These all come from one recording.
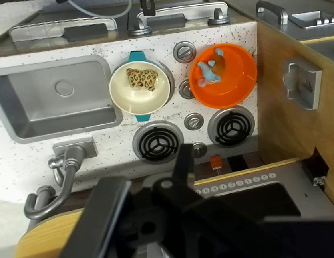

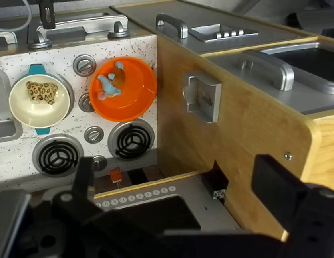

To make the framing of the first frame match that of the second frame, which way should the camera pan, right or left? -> right
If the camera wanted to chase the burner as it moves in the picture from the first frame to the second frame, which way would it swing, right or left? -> left
